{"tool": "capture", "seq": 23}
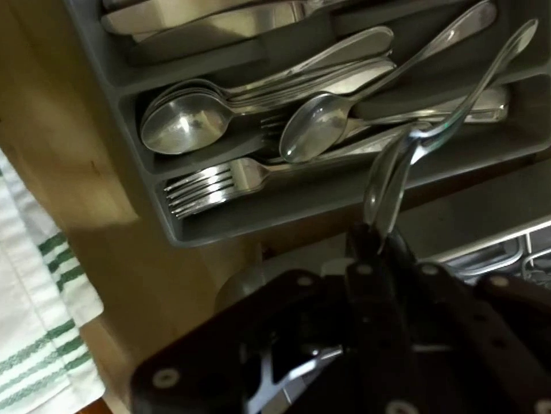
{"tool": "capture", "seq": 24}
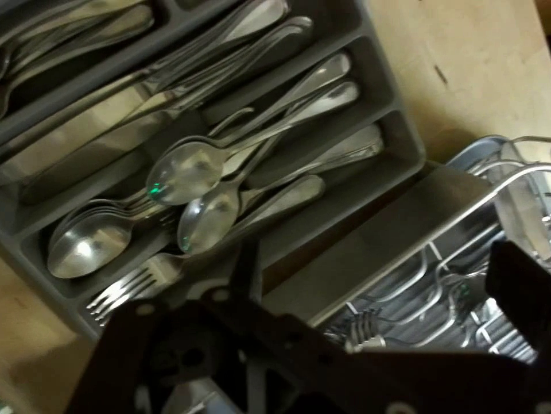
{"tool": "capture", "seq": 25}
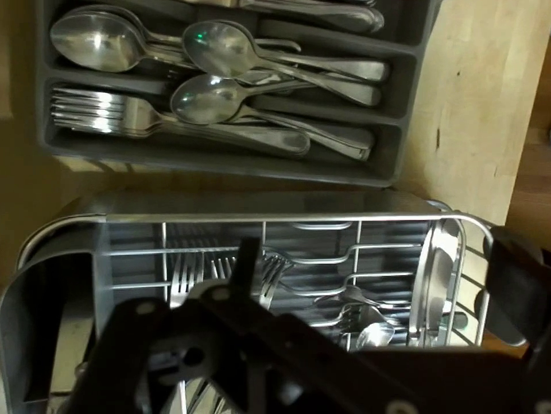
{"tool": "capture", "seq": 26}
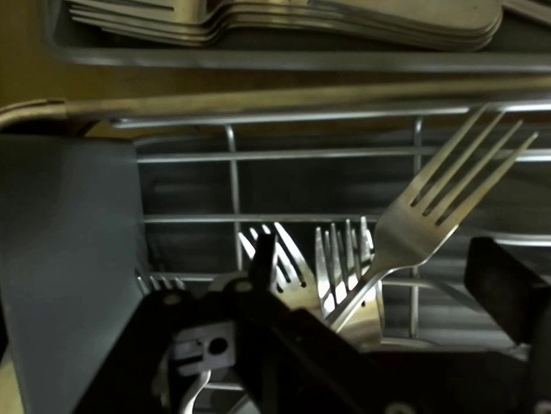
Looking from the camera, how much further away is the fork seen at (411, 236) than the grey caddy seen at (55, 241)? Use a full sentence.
The distance from the camera to the fork seen at (411, 236) exceeds that to the grey caddy seen at (55, 241) by 44 mm.
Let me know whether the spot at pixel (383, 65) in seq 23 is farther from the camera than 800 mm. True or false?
false
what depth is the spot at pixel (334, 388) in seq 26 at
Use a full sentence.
Measured from the camera, the spot at pixel (334, 388) in seq 26 is 74 mm away.
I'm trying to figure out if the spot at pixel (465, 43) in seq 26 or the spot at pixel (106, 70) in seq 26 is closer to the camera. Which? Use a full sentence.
The nearer to the camera, of the spot at pixel (465, 43) in seq 26 and the spot at pixel (106, 70) in seq 26, is the spot at pixel (465, 43) in seq 26.
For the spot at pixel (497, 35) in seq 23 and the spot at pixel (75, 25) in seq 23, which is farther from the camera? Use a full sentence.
Of the spot at pixel (497, 35) in seq 23 and the spot at pixel (75, 25) in seq 23, the one with the larger depth is the spot at pixel (497, 35) in seq 23.
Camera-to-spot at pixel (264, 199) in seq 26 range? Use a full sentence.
The photo places the spot at pixel (264, 199) in seq 26 at a depth of 214 mm.
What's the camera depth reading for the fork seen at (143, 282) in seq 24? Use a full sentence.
The fork seen at (143, 282) in seq 24 sits 346 mm from the camera.
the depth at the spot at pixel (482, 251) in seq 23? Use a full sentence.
The estimated depth of the spot at pixel (482, 251) in seq 23 from the camera is 312 mm.
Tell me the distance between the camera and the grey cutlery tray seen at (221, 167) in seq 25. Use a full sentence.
The distance from the camera to the grey cutlery tray seen at (221, 167) in seq 25 comes out to 372 mm.
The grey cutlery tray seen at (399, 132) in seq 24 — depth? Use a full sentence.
The grey cutlery tray seen at (399, 132) in seq 24 lies at roughly 345 mm from the camera.
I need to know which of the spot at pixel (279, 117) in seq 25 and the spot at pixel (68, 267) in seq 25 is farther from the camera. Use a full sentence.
For the spot at pixel (279, 117) in seq 25 versus the spot at pixel (68, 267) in seq 25, the deeper object is the spot at pixel (279, 117) in seq 25.
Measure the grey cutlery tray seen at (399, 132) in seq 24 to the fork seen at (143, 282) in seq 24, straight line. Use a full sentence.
From the grey cutlery tray seen at (399, 132) in seq 24 to the fork seen at (143, 282) in seq 24 it is 242 mm.
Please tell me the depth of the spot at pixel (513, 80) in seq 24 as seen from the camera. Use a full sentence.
The estimated depth of the spot at pixel (513, 80) in seq 24 from the camera is 380 mm.
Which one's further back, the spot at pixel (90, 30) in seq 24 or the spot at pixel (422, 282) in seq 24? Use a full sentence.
Of the two, the spot at pixel (90, 30) in seq 24 and the spot at pixel (422, 282) in seq 24, the farther is the spot at pixel (422, 282) in seq 24.
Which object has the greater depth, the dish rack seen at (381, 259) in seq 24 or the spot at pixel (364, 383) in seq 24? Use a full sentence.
Of the two, the dish rack seen at (381, 259) in seq 24 and the spot at pixel (364, 383) in seq 24, the farther is the dish rack seen at (381, 259) in seq 24.
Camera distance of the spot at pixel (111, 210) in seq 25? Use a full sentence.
The camera depth at the spot at pixel (111, 210) in seq 25 is 305 mm.
